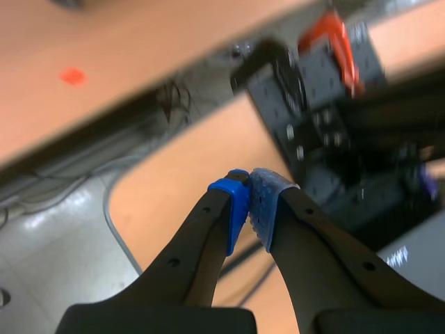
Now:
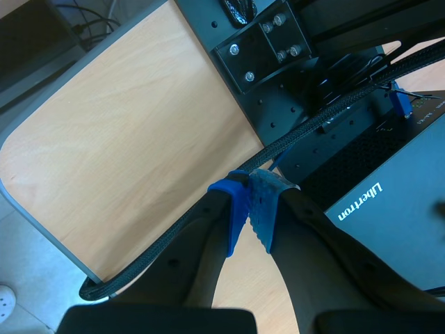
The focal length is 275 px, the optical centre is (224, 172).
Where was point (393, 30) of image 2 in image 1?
[411, 140]
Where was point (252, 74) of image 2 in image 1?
[301, 151]
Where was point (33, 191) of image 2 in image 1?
[127, 220]
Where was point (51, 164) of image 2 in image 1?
[144, 202]
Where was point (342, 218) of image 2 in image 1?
hidden
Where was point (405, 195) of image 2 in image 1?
[429, 265]
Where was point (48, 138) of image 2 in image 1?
[146, 182]
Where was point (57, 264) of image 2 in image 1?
[91, 290]
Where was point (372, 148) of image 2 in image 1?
[400, 220]
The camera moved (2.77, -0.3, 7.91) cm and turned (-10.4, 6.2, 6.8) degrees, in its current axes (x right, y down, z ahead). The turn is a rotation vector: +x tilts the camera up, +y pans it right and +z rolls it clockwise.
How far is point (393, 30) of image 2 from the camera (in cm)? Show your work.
Match in image 1: (411, 140)
Lens distortion: small
With the camera's turn undone = (411, 140) rotated by (10.4, -6.2, -6.8) degrees = (370, 71)
Shift in y = 71 - 30 = 41 px
Pixels from centre = 71 - 172 = -101 px
Depth = (focal length * move down - pixels from centre * move ahead) / shift = (275 * (-0.3) - (-101) * 7.91) / 41 = (-82.5 - (-798.91)) / 41 = 716.41 / 41 = 17.5 cm
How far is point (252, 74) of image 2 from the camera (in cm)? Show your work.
Match in image 1: (301, 151)
Lens distortion: small
With the camera's turn undone = (301, 151) rotated by (10.4, -6.2, -6.8) degrees = (266, 93)
Shift in y = 93 - 74 = 19 px
Pixels from centre = 93 - 172 = -79 px
Depth = (focal length * move down - pixels from centre * move ahead) / shift = (275 * (-0.3) - (-79) * 7.91) / 19 = (-82.5 - (-624.89)) / 19 = 542.39 / 19 = 28.5 cm
